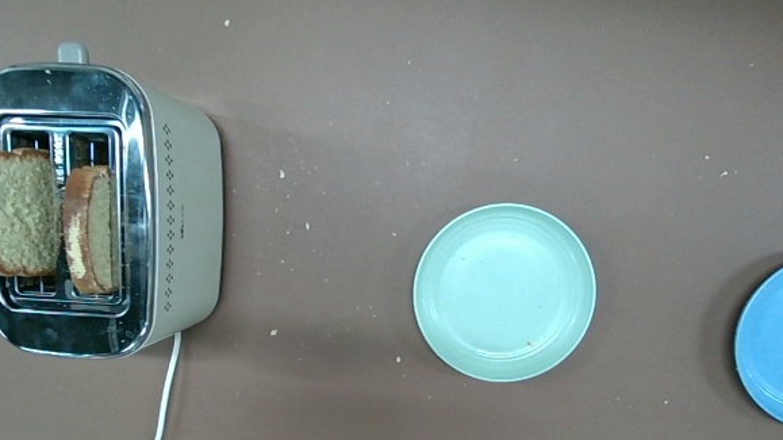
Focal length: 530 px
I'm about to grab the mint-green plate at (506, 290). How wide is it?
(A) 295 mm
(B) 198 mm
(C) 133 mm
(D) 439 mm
B
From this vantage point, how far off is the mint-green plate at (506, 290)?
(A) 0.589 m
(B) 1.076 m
A
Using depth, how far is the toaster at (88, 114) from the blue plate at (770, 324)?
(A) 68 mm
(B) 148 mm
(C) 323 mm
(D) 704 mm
D
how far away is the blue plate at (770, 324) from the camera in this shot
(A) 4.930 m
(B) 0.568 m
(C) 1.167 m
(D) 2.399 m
B
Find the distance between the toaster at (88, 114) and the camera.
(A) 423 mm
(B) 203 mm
A
